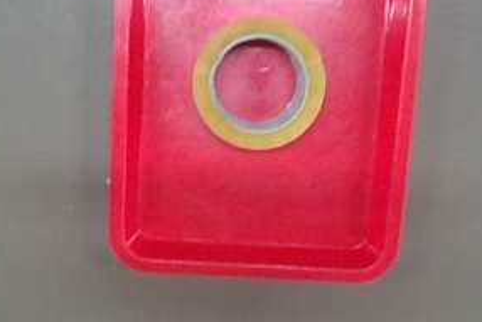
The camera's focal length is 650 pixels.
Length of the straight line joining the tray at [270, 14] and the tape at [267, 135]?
10.8 centimetres.
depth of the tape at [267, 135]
58.8 centimetres.
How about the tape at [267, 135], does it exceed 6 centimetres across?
Yes.
